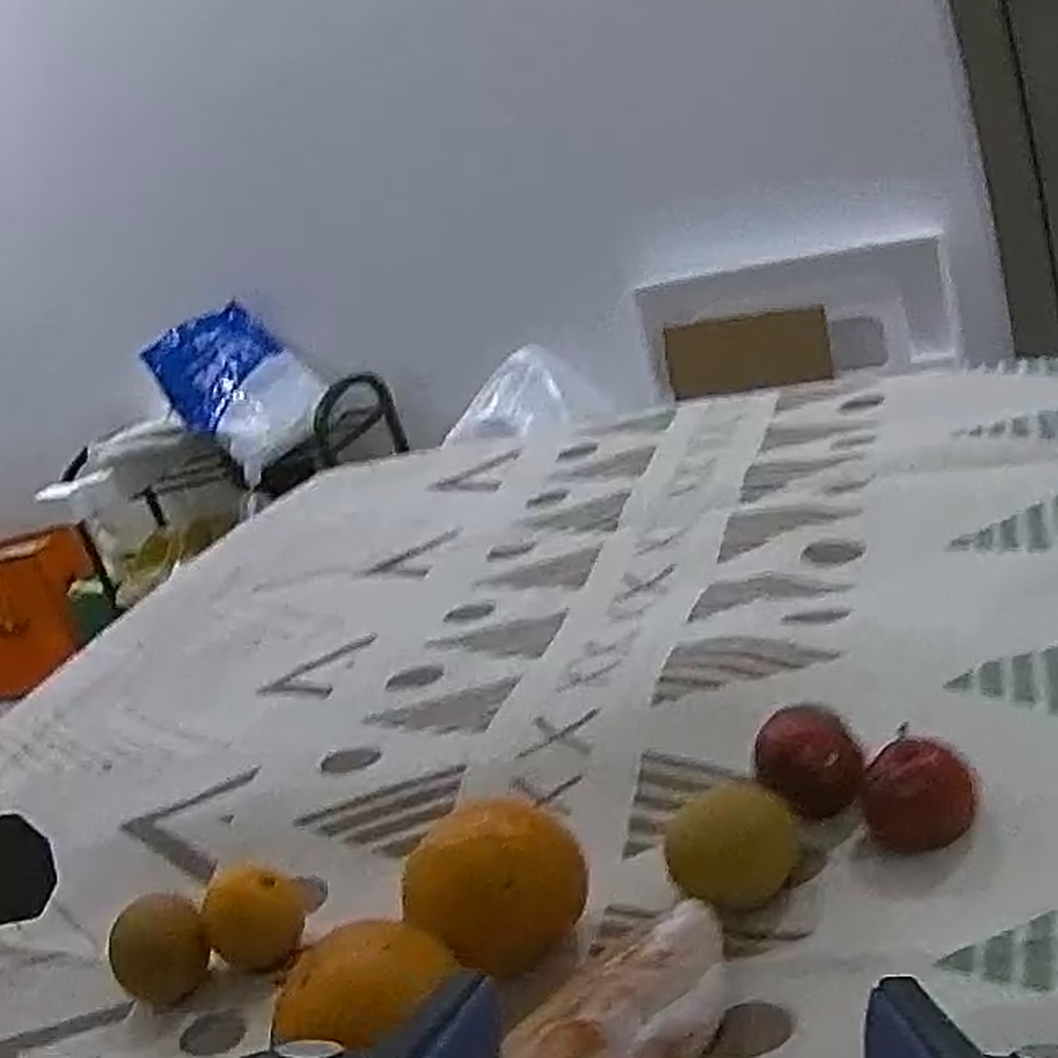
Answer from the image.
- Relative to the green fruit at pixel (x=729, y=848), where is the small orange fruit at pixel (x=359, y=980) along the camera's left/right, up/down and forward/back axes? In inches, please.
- left by 2.7 inches; down by 0.8 inches; back by 1.4 inches
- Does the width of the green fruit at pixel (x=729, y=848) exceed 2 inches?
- no
